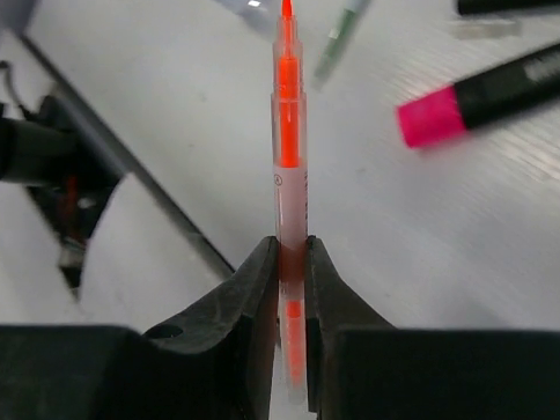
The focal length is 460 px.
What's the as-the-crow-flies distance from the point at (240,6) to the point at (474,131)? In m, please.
0.198 m

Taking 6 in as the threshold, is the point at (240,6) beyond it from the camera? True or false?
true

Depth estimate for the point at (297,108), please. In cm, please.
12.4 cm

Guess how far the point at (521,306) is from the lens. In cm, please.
20.6 cm

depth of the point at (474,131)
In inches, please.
8.9 in

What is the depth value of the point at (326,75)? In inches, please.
11.5 in

